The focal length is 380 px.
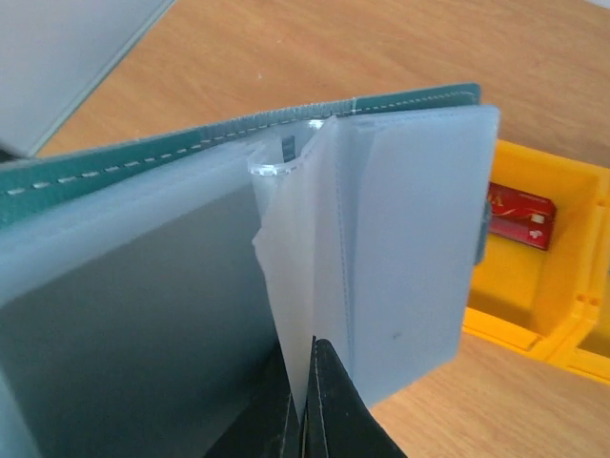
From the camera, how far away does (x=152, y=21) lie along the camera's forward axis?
58.5cm

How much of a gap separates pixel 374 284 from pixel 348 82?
1.387ft

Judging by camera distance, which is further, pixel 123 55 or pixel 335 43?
pixel 123 55

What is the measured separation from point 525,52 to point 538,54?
14 mm

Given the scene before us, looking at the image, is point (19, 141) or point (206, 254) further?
point (19, 141)

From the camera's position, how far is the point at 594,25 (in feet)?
1.50

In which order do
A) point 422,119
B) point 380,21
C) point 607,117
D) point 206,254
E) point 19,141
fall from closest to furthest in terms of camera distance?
point 206,254 → point 422,119 → point 607,117 → point 380,21 → point 19,141

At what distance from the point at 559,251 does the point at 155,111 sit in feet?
1.68

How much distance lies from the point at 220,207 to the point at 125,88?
563 mm

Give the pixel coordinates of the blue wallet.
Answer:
[143,315]

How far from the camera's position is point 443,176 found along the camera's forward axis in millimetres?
114

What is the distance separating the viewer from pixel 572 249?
0.34 metres

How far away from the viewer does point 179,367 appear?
0.07 metres

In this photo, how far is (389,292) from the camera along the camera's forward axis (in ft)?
0.40

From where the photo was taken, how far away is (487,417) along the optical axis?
0.36m

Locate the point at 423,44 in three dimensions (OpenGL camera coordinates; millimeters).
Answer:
(158, 237, -485)

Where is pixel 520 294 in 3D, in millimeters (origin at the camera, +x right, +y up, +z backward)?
(224, -70, -382)

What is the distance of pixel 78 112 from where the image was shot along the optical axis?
53.6cm
